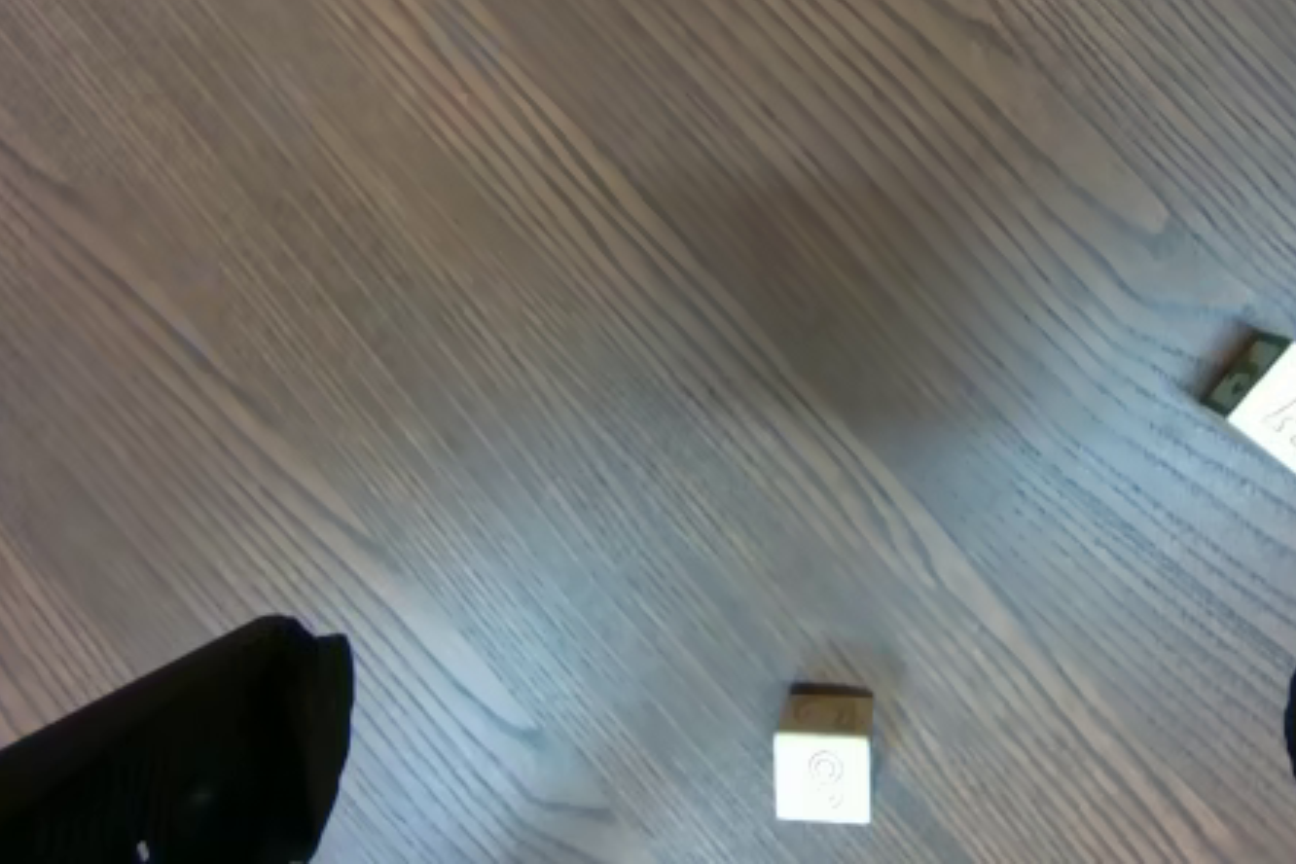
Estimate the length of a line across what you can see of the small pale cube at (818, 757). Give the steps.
Physical size ≈ 3.1 cm
Edges: (774, 757), (871, 757)
Size in pixels = 871 − 774 = 97 px
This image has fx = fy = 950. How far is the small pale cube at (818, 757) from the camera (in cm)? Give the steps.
Distance from the camera = focal length × physical size / size in pixels = 950 × 3.1 / 97 = 30.4 cm
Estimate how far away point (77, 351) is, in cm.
36.6
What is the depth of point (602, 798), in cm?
34.9
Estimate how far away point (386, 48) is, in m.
0.336
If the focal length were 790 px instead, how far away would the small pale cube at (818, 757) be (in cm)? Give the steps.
Distance from the camera = focal length × physical size / size in pixels = 790 × 3.1 / 97 = 25.2 cm
